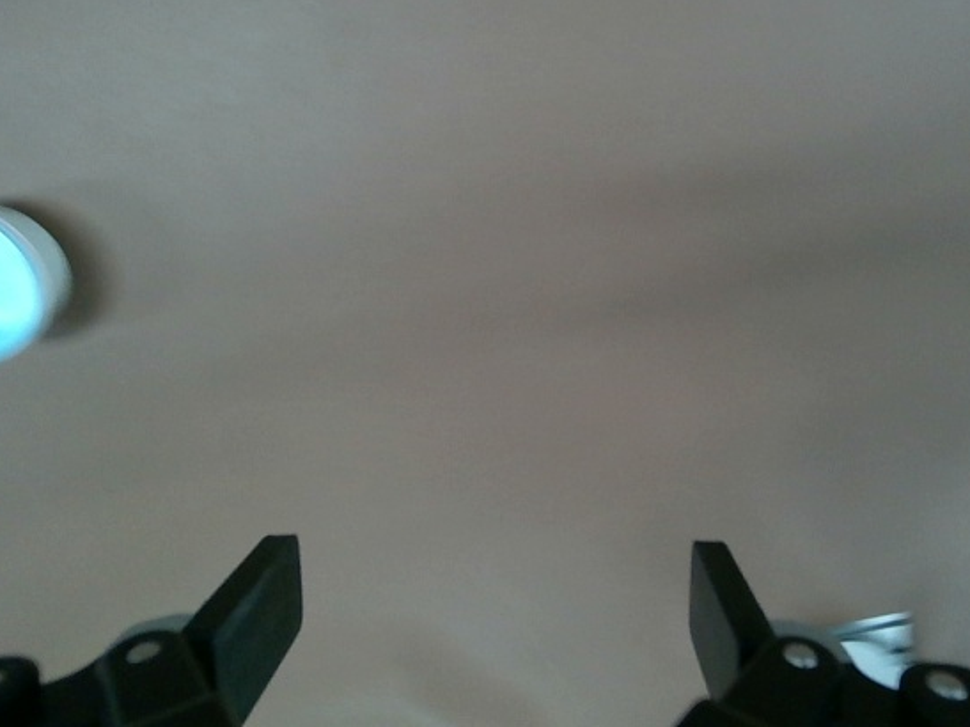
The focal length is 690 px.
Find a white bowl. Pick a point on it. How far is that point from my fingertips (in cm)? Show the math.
Where the fingertips would meet: pixel (501, 554), depth ≈ 16.4 cm
White bowl: pixel (20, 261), depth ≈ 52.5 cm
Ahead = object depth − fingertip depth = 52.5 − 16.4 = 36.1 cm
Right of the fingertips ≈ -39.6 cm
Down from the fingertips ≈ -9.3 cm
Total distance = √(ahead² + right² + down²) = √(36.1² + (-39.6)² + (-9.3)²) = 54.4 cm
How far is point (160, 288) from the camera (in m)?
0.58
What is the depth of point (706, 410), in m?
0.64
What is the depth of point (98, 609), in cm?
67.4
